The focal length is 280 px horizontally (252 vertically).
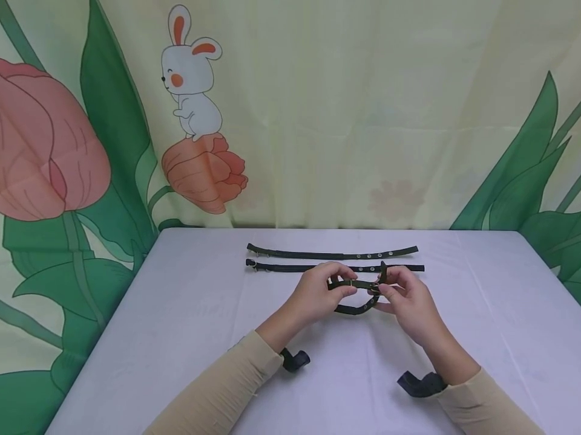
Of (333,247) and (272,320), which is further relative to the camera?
(333,247)

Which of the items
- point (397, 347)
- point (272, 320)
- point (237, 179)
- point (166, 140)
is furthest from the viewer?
point (237, 179)

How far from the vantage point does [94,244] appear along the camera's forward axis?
58.9 centimetres

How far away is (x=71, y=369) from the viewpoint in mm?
514

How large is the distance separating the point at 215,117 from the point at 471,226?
736 millimetres

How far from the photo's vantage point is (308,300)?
0.46 meters

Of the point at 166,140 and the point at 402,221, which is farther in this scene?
the point at 402,221

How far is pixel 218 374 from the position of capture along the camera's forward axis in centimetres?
40.1

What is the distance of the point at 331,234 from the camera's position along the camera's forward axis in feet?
2.53

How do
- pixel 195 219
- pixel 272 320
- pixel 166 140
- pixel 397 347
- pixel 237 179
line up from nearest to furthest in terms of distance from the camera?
pixel 272 320 < pixel 397 347 < pixel 166 140 < pixel 237 179 < pixel 195 219

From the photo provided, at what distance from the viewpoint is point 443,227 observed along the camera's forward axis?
0.77m

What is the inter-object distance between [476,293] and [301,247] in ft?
1.39

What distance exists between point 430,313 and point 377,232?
0.37 meters

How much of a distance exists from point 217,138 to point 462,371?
0.65m

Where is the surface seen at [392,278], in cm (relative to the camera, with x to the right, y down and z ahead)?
(18.7, 12.4, 50.3)

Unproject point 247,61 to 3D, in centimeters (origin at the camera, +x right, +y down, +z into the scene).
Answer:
(-7.7, -31.2, 52.1)

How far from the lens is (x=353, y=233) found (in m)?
0.77

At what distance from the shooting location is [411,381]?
1.364 feet

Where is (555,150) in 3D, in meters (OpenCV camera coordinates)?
(0.565, -0.159, 0.561)

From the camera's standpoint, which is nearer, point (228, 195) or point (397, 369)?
point (397, 369)

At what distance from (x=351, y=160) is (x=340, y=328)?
402mm

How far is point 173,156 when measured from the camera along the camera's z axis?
61.1 centimetres

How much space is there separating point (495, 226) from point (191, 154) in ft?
2.69
